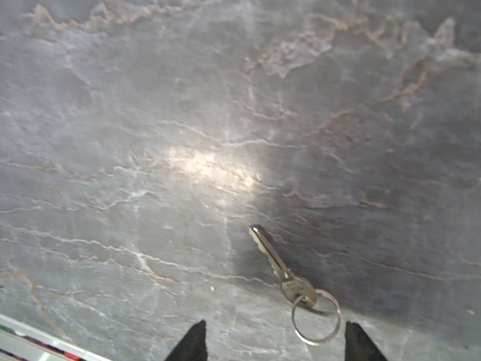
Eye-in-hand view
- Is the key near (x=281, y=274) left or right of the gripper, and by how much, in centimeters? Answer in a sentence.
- I need to move sideways to line up with the key near (x=281, y=274), and the move is 0.4 cm to the right.
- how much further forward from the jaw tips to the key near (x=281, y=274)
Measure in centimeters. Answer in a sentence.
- The approach depth from the fingertips to the key near (x=281, y=274) is about 1.9 cm.
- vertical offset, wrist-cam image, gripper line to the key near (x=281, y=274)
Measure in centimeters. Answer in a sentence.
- In the wrist view, the vertical jog that puts the tool tip in line with the key near (x=281, y=274) is 1.1 cm up.
